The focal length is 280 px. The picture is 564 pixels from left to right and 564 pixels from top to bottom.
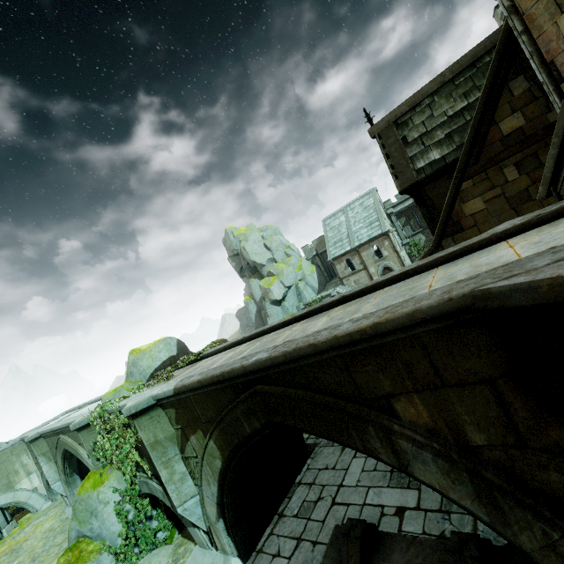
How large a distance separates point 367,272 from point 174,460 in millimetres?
32660

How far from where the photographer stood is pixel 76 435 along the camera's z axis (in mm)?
12641

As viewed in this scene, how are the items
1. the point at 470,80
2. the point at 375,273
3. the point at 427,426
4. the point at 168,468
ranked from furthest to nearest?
the point at 375,273
the point at 470,80
the point at 168,468
the point at 427,426

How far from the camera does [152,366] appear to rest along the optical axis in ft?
48.3

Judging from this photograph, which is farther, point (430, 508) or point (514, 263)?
point (430, 508)

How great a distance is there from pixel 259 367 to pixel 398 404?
7.65 feet

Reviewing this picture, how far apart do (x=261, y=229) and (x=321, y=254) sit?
11.3 meters

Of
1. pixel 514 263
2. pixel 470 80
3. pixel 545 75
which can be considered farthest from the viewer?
pixel 470 80

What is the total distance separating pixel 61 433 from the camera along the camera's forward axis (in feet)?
45.5

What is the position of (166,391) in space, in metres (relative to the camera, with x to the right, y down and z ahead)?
(-2.88, 2.74, 7.05)

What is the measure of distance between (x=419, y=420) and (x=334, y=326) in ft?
5.67

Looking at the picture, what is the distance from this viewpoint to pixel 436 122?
1031cm

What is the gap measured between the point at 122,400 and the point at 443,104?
15455 mm

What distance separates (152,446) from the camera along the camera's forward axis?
25.3 ft

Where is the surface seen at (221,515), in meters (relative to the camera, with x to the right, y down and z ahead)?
(-1.56, 6.04, 7.28)

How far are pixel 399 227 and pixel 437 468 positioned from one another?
37.4 meters

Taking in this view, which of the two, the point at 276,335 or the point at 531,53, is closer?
the point at 531,53

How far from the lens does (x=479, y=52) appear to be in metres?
9.59

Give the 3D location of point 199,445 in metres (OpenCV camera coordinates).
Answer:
(-2.09, 4.14, 7.15)

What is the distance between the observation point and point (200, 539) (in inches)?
321

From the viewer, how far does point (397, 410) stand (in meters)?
4.00

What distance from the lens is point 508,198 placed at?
8.77m

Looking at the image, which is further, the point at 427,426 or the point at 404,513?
the point at 404,513
